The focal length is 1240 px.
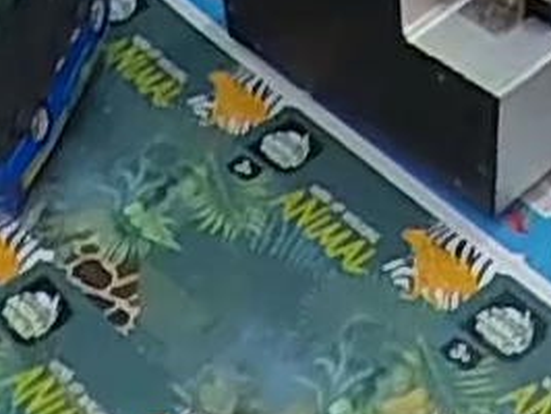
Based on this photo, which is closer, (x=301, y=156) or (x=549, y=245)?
(x=549, y=245)

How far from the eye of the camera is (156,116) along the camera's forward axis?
620 millimetres

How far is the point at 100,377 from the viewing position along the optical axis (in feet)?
1.712

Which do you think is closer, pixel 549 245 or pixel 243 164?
pixel 549 245

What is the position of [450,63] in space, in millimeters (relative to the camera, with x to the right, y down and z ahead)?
(73, -60, 512)

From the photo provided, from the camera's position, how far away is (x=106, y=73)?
65.7cm

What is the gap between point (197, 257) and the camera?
56.5 centimetres

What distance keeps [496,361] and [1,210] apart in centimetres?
23.8

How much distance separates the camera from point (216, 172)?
1.949 feet

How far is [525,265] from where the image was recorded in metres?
0.536

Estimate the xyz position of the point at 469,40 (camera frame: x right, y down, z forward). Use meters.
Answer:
(0.082, -0.071, 0.517)

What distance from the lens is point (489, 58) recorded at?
51.0cm

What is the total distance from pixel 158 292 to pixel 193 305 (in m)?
0.018

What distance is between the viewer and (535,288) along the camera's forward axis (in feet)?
1.732

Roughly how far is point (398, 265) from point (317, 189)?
0.063 metres

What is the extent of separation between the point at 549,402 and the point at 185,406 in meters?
0.146

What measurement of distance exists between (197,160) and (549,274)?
178 mm

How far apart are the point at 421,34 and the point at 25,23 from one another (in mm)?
205

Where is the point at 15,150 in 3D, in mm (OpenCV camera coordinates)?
(-116, -26, 567)

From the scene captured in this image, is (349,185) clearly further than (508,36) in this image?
Yes

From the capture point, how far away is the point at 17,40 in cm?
60.1
